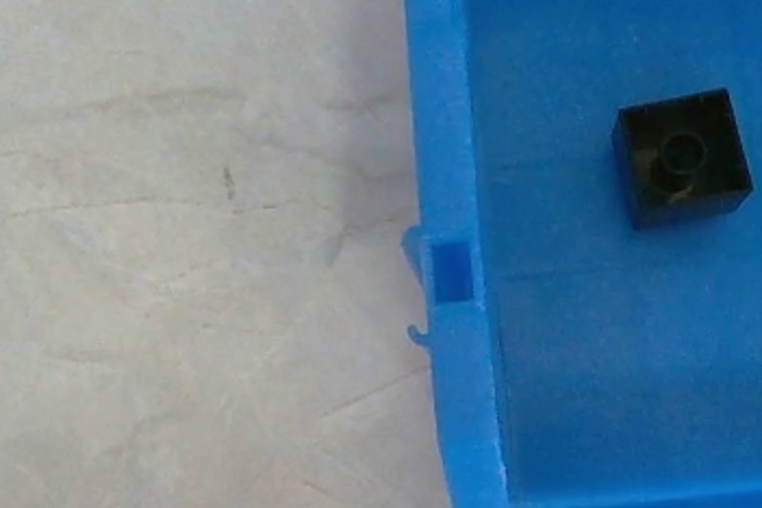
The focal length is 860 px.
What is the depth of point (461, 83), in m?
0.162
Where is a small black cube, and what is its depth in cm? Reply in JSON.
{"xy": [680, 153], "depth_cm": 24.7}
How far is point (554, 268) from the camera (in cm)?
26.1
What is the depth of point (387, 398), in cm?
26.2
